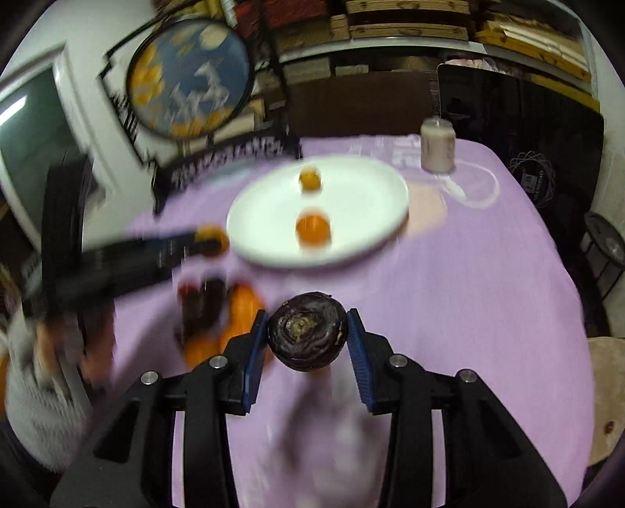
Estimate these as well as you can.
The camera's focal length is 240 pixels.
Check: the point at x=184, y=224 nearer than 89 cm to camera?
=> Yes.
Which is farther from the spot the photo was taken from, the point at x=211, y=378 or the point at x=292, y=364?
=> The point at x=292, y=364.
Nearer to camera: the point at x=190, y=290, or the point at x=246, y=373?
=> The point at x=246, y=373.
